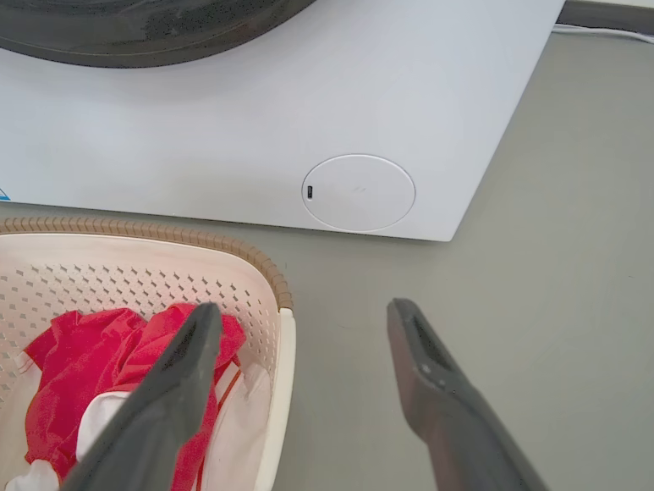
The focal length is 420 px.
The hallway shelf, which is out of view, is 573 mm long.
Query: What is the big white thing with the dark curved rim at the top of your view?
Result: A front-loading laundry machine
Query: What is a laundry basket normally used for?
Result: It is normally used for holding and carrying clothes.
Query: I need the depth offset of the round white cover at [358, 194] relative to the spot at pixel [457, 135], please. I need it in mm.
Result: 64 mm
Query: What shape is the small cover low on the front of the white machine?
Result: The cover is round.
Query: Is the distance from the camera to the spot at pixel [519, 278] smaller than the distance from the camera to the spot at pixel [609, 429]? (yes/no)
Result: No
Query: So how far away from us is the spot at pixel [51, 19] in this picture, in mm?
Result: 261 mm
Query: Range to the spot at pixel [566, 411], in mm?
Result: 416 mm
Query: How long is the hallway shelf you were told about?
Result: The hallway shelf is 573 mm long.
